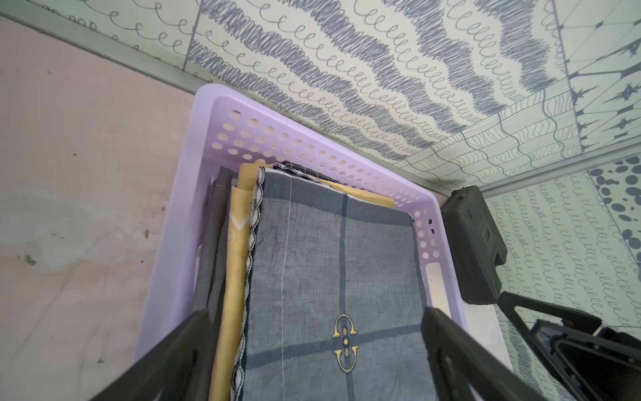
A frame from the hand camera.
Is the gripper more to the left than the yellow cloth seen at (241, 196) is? nope
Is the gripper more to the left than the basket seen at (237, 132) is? nope
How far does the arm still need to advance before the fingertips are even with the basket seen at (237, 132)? 12.9 cm
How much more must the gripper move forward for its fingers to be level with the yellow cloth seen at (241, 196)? 9.7 cm
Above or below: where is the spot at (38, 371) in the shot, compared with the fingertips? below
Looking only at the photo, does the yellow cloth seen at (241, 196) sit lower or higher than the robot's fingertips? higher
